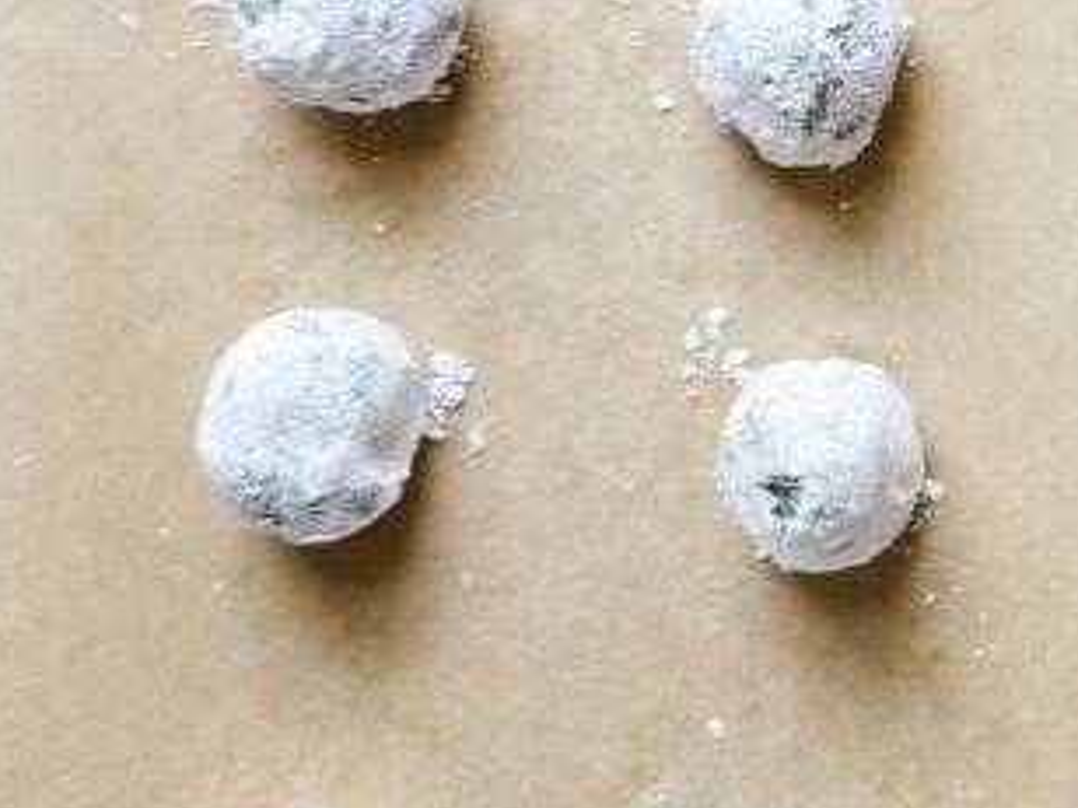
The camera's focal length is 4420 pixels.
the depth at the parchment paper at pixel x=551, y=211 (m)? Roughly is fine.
0.74 m
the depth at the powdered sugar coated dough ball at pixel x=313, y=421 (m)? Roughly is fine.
0.72 m
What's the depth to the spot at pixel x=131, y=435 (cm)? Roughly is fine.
74 cm
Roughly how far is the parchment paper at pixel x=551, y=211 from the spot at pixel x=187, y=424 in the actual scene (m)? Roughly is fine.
0.07 m
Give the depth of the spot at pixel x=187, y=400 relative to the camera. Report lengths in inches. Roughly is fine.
29 in
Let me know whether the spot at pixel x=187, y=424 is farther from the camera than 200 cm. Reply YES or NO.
NO
